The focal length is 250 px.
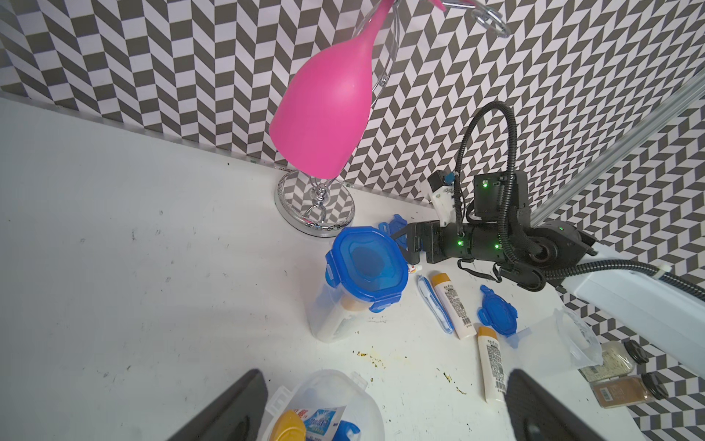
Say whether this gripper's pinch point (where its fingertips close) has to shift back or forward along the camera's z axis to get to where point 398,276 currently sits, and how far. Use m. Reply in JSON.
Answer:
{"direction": "forward", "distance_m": 0.169}

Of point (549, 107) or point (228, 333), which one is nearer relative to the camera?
point (228, 333)

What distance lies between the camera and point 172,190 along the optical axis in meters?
0.362

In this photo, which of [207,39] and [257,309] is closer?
[257,309]

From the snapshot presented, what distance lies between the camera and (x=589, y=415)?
475 mm

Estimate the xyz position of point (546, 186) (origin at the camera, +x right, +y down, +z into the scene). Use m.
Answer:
(0.516, -0.146, 0.749)

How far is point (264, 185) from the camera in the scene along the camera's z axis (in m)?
0.446

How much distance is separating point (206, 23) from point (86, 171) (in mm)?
244

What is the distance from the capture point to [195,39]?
345 millimetres

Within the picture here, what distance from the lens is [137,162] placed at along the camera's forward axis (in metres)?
0.364

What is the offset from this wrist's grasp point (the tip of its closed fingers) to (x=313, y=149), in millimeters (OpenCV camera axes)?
(-60, -131, 147)

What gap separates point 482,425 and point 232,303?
0.389 meters

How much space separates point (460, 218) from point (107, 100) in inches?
22.48

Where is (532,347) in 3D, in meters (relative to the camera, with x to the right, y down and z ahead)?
(0.264, 0.173, 0.416)

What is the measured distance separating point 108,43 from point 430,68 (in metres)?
0.469

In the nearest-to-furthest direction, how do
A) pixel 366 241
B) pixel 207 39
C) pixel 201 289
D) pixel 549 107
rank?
pixel 366 241, pixel 201 289, pixel 207 39, pixel 549 107

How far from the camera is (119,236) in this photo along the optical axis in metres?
0.299

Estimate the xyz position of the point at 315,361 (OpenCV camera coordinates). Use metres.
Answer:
(-0.076, 0.149, 0.316)

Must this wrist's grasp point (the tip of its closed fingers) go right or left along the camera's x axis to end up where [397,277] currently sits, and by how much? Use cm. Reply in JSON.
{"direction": "right", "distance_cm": 2.4}

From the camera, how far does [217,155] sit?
17.16 inches

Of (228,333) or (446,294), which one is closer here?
(228,333)

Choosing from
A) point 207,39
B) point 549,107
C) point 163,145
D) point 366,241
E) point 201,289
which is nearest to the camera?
point 366,241

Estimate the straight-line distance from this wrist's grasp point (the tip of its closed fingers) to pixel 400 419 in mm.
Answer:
286

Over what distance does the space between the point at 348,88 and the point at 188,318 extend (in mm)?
291

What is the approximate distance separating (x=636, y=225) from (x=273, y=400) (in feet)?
2.851

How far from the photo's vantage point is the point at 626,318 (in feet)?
0.880

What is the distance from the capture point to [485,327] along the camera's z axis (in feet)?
1.598
